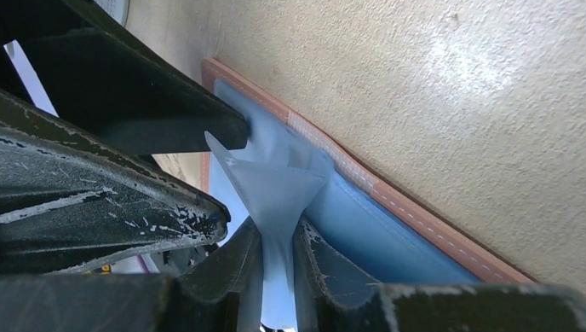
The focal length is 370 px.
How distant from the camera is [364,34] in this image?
0.099 m

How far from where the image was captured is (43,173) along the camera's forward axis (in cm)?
9.2

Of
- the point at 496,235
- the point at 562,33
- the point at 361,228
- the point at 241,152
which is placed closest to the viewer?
the point at 562,33

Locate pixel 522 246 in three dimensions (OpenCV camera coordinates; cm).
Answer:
(5.3, 1.8, 8.6)

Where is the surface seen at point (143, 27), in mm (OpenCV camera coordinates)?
(-88, -81, 212)

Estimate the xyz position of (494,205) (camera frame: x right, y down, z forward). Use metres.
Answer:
(0.047, 0.009, 0.088)

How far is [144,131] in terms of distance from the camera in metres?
0.147

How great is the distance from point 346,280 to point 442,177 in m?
0.038

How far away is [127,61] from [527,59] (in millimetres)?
122

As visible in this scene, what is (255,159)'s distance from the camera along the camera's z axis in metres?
0.157

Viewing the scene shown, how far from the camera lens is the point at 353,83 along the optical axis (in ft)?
0.353

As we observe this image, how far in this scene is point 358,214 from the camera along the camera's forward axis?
0.118 m

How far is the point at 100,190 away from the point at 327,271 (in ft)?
0.206

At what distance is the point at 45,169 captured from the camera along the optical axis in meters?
0.091

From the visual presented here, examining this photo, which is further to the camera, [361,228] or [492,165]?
[361,228]

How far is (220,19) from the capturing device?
0.486ft

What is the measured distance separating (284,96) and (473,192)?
2.79 inches

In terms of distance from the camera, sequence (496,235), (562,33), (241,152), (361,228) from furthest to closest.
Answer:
1. (241,152)
2. (361,228)
3. (496,235)
4. (562,33)

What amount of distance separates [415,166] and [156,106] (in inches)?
3.84

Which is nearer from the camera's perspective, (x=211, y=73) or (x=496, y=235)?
(x=496, y=235)

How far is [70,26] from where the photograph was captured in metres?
0.125

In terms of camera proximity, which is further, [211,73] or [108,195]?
[211,73]

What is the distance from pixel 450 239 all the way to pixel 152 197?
80 millimetres
